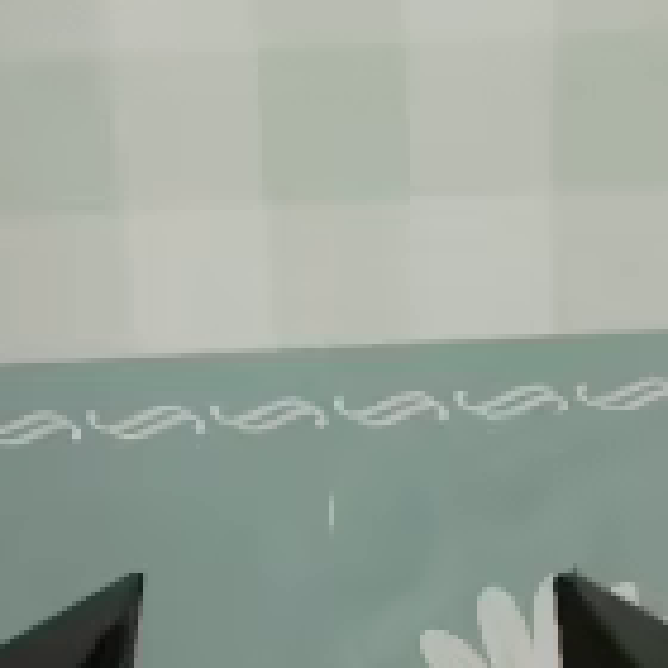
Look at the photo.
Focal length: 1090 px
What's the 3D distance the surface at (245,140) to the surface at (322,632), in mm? 152 mm
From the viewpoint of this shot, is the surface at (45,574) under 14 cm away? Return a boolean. false
